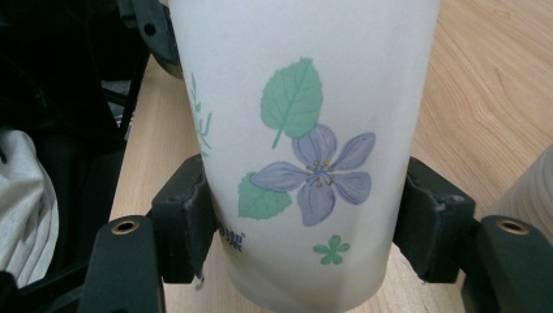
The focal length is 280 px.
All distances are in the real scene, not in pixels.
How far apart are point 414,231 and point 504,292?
2.7 cm

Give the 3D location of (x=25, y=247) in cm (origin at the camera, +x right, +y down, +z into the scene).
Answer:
(-18.5, 6.6, 20.8)

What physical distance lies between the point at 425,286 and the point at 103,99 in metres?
0.449

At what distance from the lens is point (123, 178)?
253mm

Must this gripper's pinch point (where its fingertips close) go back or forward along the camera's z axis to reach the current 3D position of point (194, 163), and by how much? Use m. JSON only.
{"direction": "back", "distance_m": 0.025}

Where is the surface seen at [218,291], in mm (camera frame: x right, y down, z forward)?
(-36, 85, 179)

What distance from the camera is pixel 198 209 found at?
73 mm

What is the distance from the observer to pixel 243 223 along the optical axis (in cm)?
7.3

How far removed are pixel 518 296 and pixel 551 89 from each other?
0.269m

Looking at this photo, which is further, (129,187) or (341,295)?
(129,187)

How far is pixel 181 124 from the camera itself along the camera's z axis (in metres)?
0.282

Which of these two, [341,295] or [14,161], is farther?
[14,161]

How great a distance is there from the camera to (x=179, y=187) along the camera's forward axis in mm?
74

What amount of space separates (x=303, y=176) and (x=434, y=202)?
0.035 m

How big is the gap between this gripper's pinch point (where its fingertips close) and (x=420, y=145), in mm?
150

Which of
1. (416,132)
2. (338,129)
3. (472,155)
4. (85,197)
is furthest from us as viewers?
(85,197)

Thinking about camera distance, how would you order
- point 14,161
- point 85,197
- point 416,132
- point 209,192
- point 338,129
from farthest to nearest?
point 85,197
point 14,161
point 416,132
point 209,192
point 338,129

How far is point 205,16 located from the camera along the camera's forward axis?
0.168 ft

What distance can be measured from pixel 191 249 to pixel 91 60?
40.4 cm

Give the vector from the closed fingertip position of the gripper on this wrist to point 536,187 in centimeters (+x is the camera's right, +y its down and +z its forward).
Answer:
(9.9, 0.4, 0.4)

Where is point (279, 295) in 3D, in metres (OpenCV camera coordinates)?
(0.001, 0.040, 0.082)

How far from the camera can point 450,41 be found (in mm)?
287

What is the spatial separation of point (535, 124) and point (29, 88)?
51.1 cm

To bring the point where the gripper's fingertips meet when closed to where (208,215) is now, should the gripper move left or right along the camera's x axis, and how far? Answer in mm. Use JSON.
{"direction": "left", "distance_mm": 28}

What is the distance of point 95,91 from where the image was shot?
0.395 meters

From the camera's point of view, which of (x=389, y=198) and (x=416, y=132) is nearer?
(x=389, y=198)

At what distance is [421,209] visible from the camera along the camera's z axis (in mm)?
74
